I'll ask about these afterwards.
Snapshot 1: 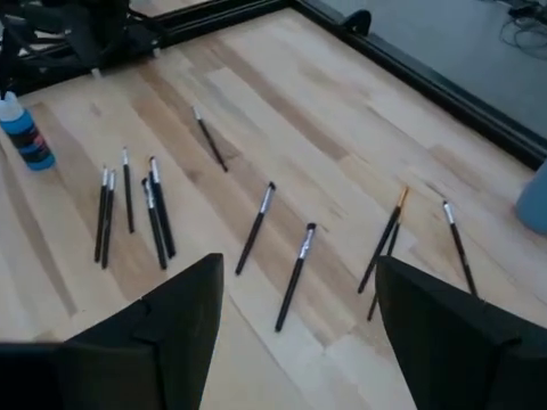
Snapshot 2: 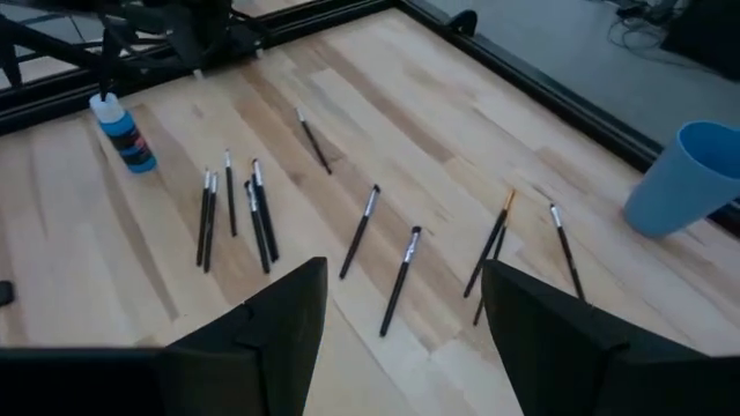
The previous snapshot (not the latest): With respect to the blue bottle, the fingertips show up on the right side of the frame.
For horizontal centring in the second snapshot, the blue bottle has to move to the right.
